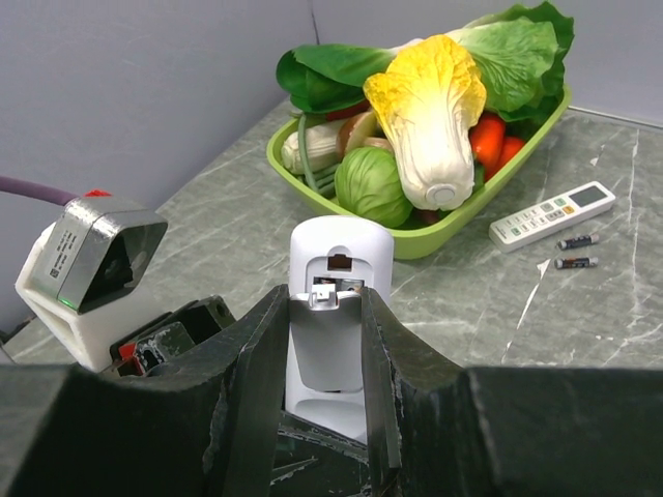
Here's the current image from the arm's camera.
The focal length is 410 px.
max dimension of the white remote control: 153 mm
